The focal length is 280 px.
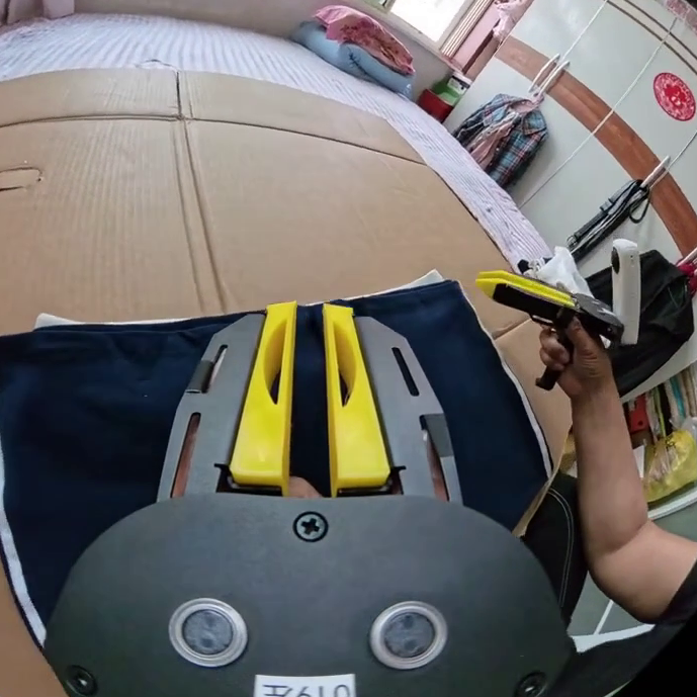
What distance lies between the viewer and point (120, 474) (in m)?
0.22

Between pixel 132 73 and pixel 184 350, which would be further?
pixel 132 73

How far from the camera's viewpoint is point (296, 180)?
619 millimetres

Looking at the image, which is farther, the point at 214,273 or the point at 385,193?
the point at 385,193

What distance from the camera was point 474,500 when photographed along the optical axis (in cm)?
46.4

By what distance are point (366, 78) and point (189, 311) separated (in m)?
2.82

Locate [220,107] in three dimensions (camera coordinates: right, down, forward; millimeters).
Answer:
(-373, -736, 611)

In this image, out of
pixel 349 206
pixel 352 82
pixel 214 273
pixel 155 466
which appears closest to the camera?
pixel 155 466

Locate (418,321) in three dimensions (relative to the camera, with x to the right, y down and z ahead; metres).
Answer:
(0.136, -0.050, 0.548)

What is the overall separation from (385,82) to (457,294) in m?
2.70

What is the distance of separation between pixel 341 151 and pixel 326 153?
0.09 metres

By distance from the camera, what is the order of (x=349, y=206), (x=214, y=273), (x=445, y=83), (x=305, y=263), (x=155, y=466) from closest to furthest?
(x=155, y=466), (x=214, y=273), (x=305, y=263), (x=349, y=206), (x=445, y=83)

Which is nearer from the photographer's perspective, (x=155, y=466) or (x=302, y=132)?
(x=155, y=466)

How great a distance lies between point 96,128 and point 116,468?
2.448 feet

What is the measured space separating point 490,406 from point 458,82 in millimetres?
4670

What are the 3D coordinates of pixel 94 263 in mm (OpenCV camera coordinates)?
(-371, -115, 298)

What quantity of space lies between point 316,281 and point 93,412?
40.5 centimetres

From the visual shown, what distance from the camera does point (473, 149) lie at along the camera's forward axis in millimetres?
2698

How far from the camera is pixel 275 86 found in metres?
0.84

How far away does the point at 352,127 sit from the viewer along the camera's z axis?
3.216 ft

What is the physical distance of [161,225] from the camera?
15.04 inches

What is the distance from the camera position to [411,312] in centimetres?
54.7

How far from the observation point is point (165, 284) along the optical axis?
0.35 meters
